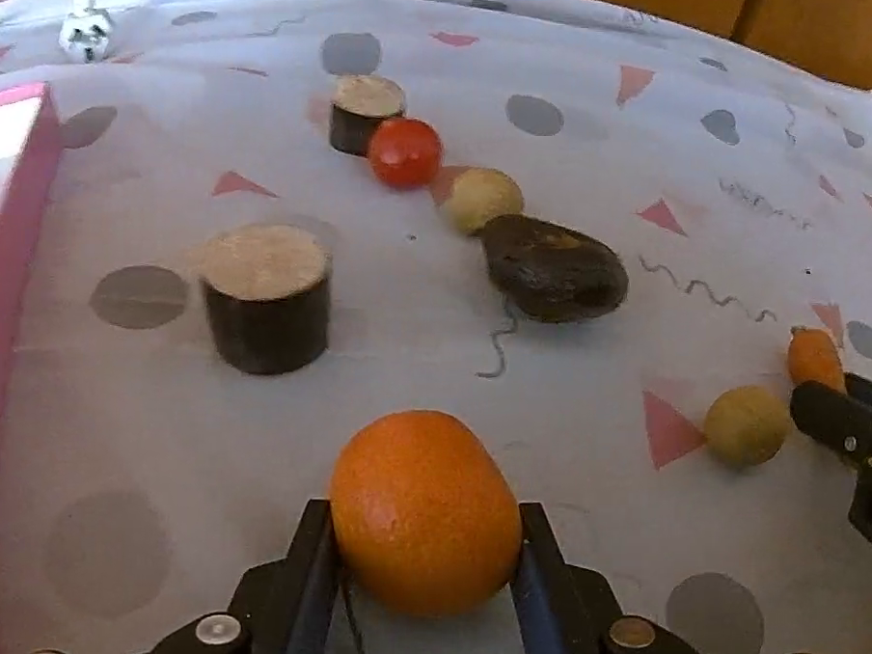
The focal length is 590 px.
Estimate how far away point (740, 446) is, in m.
0.154
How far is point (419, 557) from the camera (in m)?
0.101
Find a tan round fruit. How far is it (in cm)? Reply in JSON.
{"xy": [745, 422], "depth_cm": 15.3}
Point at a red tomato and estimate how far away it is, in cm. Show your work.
Location: (407, 148)
Edge pixels: (367, 153), (441, 153)
Span in the image = 441 - 367 = 74 px
Actual span ≈ 2.8 cm
Depth = focal length × actual span / span in the image = 590 × 2.8 / 74 = 22.3 cm
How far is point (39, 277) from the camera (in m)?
0.163
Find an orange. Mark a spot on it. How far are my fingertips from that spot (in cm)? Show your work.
Where the fingertips would meet: pixel (419, 513), depth ≈ 13.1 cm
Orange: pixel (423, 508), depth ≈ 10.3 cm
Ahead = object depth - fingertip depth = 10.3 - 13.1 = -2.8 cm
Right of the fingertips ≈ 0.1 cm
Down from the fingertips ≈ -0.8 cm
Straight-line distance = √(ahead² + right² + down²) = √((-2.8)² + 0.1² + (-0.8)²) = 2.9 cm
